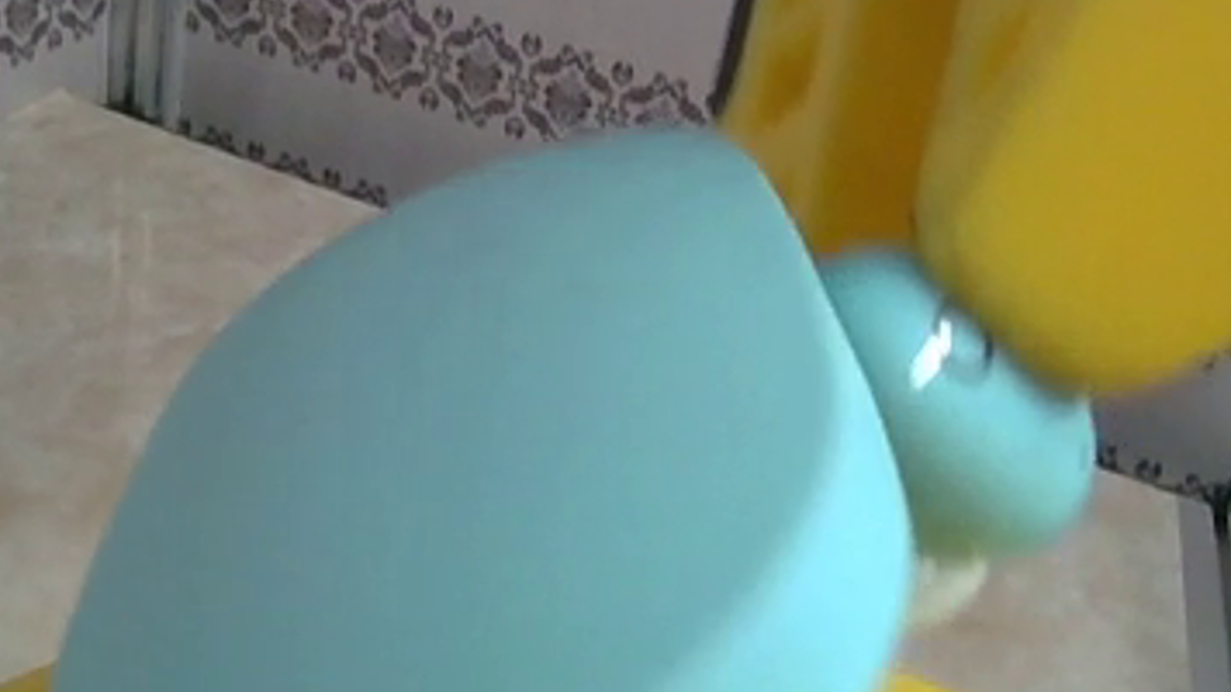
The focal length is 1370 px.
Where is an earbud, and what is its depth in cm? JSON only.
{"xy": [976, 416], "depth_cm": 7.6}
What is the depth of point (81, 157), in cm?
82.2
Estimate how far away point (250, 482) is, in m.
0.06
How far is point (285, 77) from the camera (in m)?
0.91
